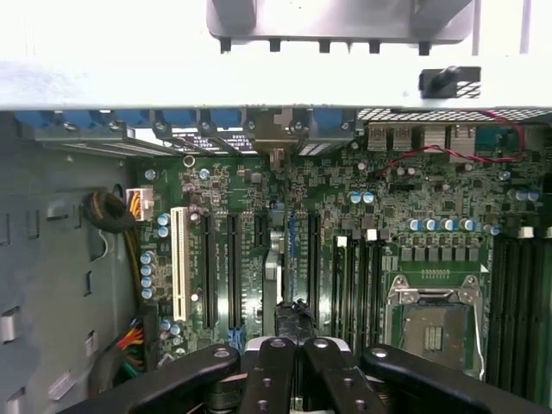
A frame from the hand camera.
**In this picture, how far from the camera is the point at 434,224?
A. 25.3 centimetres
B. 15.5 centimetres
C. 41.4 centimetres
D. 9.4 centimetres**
A

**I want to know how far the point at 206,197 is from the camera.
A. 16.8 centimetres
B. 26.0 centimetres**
B

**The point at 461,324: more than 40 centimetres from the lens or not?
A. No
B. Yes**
A

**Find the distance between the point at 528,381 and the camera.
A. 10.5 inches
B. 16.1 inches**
A

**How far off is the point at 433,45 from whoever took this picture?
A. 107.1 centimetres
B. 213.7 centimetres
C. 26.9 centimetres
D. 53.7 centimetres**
C

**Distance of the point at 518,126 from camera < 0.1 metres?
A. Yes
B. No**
B

